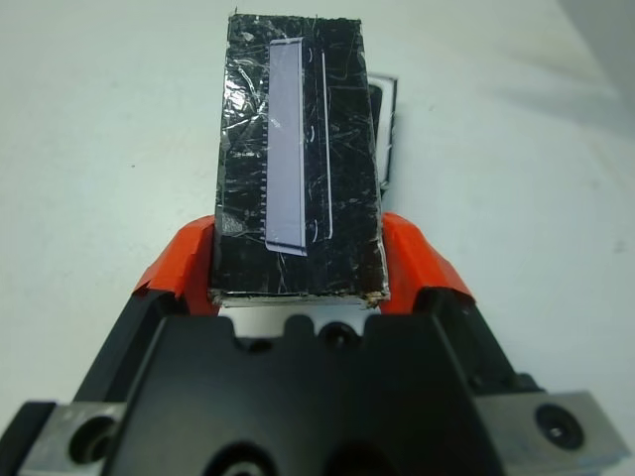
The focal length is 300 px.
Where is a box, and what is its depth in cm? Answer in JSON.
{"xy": [299, 230], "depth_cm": 10.4}
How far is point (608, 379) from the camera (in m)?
0.12
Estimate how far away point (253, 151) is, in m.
0.11
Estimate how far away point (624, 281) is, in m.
0.15
